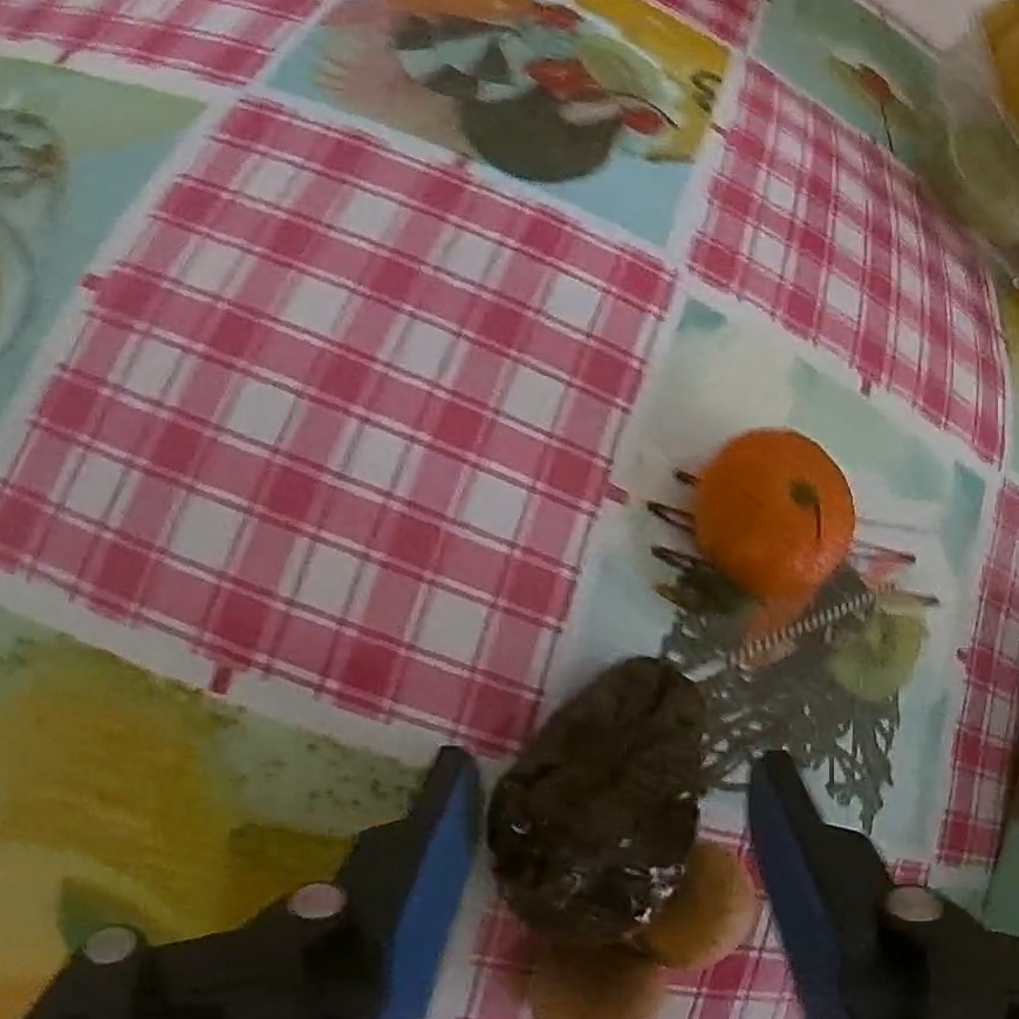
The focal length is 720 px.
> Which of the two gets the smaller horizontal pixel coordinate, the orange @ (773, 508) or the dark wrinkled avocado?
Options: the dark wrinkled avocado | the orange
the dark wrinkled avocado
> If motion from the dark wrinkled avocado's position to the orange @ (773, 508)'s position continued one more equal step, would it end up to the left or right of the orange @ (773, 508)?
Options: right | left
right
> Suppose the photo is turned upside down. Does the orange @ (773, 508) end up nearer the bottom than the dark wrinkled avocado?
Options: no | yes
yes
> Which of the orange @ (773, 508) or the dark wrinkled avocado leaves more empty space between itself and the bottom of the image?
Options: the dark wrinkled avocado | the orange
the orange
